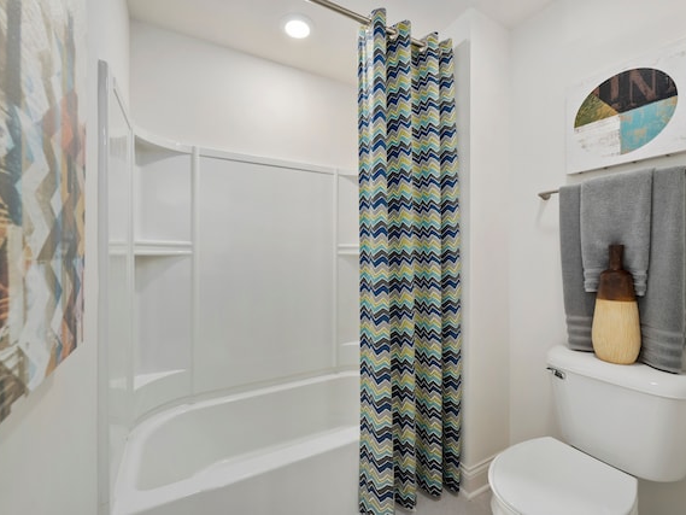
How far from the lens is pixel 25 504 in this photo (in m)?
0.51

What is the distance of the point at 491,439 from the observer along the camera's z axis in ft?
5.47

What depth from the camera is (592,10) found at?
4.57ft

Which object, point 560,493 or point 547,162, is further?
point 547,162

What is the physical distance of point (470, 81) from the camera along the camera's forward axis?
1572 mm

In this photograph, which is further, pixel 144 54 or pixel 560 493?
pixel 144 54

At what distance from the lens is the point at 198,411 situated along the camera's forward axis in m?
1.77

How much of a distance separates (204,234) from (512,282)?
5.67 ft

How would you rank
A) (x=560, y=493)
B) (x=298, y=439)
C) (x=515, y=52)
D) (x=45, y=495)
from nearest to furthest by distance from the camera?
(x=45, y=495)
(x=560, y=493)
(x=515, y=52)
(x=298, y=439)

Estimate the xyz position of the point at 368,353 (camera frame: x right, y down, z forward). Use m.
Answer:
(0.11, 0.42, 1.39)

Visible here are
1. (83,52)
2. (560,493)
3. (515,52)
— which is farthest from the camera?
(515,52)

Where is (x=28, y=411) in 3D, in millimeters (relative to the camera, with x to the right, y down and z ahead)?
(-496, 244, 522)

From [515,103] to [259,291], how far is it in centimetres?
178

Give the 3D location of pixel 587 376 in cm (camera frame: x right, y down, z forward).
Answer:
(93, 46, 122)

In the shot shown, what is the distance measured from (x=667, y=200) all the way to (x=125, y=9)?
245 centimetres

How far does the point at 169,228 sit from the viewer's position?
178cm

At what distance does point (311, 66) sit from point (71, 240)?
1.96 metres

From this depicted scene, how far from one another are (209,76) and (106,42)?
88cm

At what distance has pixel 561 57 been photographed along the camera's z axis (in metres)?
1.51

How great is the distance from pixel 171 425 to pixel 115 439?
2.06 ft

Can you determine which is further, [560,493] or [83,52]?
[560,493]

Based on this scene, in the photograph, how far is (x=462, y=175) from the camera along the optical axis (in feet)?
5.31

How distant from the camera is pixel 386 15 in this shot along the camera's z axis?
1.53 m
